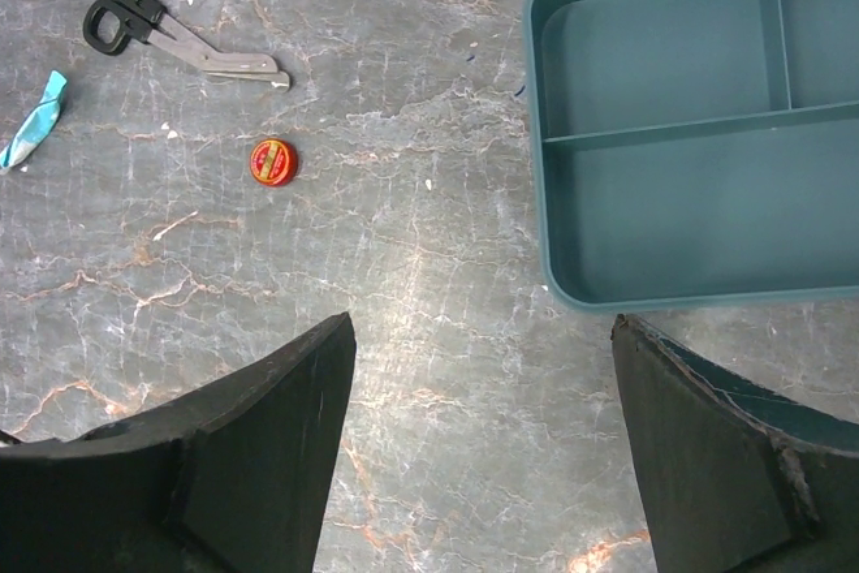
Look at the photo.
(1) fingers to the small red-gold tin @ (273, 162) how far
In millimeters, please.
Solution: 203 millimeters
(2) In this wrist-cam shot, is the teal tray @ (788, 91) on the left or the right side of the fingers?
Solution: right
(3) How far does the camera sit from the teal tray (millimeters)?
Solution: 237 millimeters
